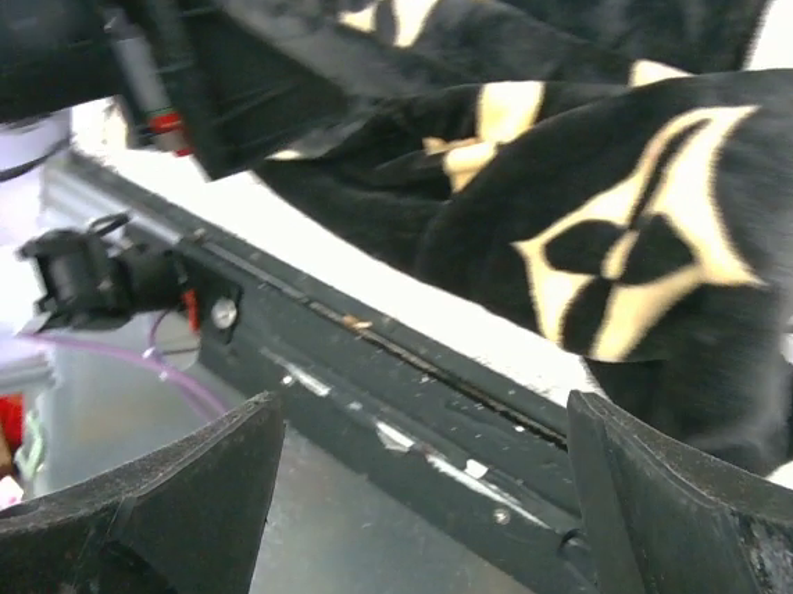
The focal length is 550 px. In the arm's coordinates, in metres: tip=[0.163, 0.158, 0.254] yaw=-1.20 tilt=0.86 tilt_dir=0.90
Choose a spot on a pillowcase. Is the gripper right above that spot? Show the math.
Pillowcase: at (627, 244)
Spot straight below the gripper: (567, 339)
Offset right in the picture ≈ 0.025 m
Offset up in the picture ≈ 0.042 m
Picture right, in the arm's axes = (cos(yaw), sin(yaw)) = (cos(-1.20), sin(-1.20)) = (0.362, -0.932)
Picture up, in the arm's axes = (-sin(yaw), cos(yaw)) = (0.932, 0.362)
Move = offset right × picture right + offset up × picture up = 0.025 × (0.362, -0.932) + 0.042 × (0.932, 0.362) = (0.048, -0.008) m
Target = tip + move = (0.163, 0.158) + (0.048, -0.008) = (0.211, 0.150) m
Distance to move = √(0.048² + (-0.008)²) = 0.049 m
Lined up (within 0.02 m)? 0.049 ≥ 0.02, so no
